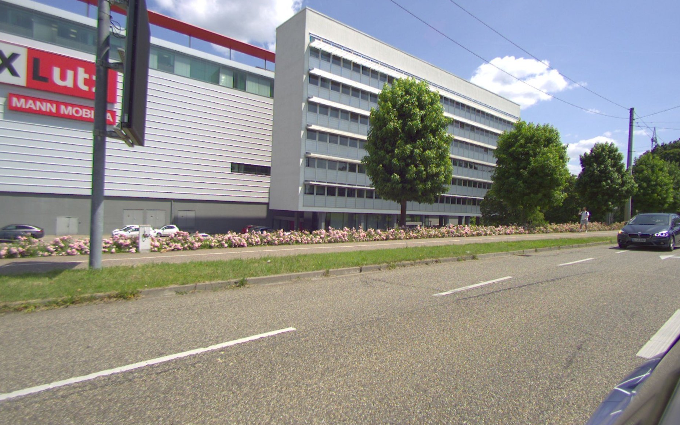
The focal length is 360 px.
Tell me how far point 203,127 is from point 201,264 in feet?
166

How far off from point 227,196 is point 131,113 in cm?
5233

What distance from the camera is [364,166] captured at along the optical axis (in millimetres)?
20160

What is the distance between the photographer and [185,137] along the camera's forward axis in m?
52.6

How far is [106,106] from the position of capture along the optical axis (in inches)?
287

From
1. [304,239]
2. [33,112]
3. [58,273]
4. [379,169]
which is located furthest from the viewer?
[33,112]

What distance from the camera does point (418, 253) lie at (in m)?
11.3

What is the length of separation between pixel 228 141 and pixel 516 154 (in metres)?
43.4

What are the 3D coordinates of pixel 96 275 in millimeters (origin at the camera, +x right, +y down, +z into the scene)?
(-4598, 1138, 6799)

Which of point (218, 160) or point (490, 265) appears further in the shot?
point (218, 160)

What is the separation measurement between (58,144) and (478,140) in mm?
65584

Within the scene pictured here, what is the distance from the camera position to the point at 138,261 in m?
8.33

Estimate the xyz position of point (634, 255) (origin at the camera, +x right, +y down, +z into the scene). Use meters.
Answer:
(10.13, 1.44, 12.74)

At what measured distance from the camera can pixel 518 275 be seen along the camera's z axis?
8591 millimetres

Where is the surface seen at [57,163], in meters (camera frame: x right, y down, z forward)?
(-34.04, -5.69, 43.20)

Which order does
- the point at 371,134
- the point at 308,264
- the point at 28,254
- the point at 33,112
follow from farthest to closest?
the point at 33,112
the point at 371,134
the point at 28,254
the point at 308,264

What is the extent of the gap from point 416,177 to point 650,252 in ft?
30.9

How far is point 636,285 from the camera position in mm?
7498

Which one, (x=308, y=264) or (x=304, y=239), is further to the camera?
(x=304, y=239)

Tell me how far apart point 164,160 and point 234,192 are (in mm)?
11156

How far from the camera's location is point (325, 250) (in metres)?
11.8

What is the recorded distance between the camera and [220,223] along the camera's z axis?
2223 inches

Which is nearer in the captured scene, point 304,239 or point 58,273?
point 58,273
